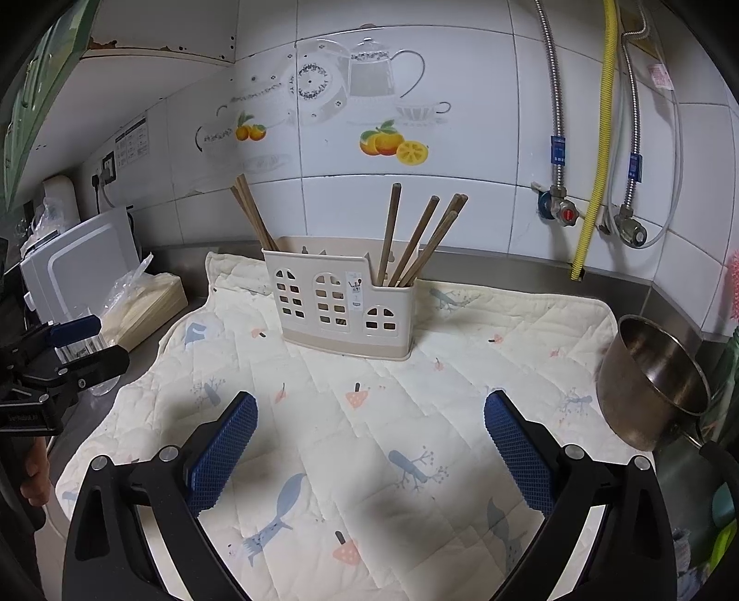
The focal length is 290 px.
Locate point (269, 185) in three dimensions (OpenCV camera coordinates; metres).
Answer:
(-0.168, -0.220, 0.429)

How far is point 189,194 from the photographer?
1.537ft

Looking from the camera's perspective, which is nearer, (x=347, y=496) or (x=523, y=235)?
(x=347, y=496)

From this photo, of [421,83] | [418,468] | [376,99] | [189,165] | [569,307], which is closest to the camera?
[418,468]

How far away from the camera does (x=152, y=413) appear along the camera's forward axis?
0.909 feet

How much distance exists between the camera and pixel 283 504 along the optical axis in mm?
204

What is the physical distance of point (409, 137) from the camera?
1.132 ft

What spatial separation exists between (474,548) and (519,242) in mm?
402

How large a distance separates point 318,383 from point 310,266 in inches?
5.62

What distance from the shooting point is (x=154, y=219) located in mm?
522

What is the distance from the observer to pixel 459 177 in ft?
1.188

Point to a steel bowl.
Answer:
(656, 375)

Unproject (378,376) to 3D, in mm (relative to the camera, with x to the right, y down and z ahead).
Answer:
(12, 76, 348)

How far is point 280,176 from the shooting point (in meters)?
0.418

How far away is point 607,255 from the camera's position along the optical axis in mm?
343

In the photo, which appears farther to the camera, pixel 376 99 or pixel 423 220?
pixel 376 99

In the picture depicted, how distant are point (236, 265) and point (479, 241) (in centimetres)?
41.3

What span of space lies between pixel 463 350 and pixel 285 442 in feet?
0.855
